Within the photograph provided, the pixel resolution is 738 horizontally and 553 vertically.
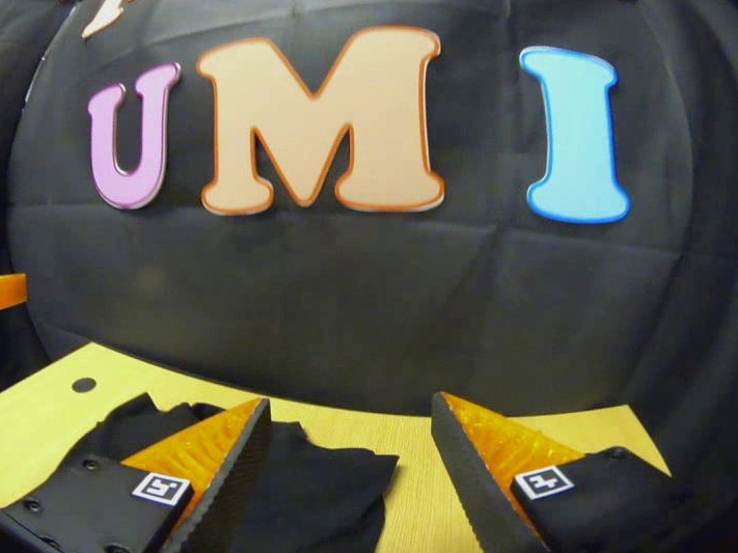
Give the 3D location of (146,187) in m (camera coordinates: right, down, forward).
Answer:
(-0.378, -0.179, 0.480)

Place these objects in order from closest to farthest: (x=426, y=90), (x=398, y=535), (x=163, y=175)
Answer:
(x=398, y=535) → (x=426, y=90) → (x=163, y=175)

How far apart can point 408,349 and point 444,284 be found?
0.119 meters

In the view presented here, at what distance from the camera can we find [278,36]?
0.385 meters

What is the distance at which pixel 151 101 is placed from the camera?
1.428 ft

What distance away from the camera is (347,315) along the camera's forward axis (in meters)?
0.484

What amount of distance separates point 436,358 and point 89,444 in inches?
20.76

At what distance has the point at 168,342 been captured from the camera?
0.555 m

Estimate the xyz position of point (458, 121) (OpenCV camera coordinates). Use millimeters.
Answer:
(119, -227, 393)

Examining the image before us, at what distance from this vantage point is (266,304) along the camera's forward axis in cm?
50.1

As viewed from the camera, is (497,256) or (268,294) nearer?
(497,256)

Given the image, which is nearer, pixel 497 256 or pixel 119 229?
pixel 497 256

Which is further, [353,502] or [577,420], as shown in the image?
[577,420]

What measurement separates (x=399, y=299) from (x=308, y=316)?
13.6 centimetres

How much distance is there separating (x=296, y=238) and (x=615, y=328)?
50.7 centimetres

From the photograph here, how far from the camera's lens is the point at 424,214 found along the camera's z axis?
43.2cm

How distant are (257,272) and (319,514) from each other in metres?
0.380

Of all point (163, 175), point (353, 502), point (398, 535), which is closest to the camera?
point (398, 535)

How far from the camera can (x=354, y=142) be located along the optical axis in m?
0.417

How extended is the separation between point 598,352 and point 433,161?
16.05 inches

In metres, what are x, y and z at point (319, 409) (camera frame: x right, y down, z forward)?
(-0.076, 0.238, 0.500)

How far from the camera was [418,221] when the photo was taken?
0.436 metres

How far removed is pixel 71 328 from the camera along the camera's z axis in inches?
20.92
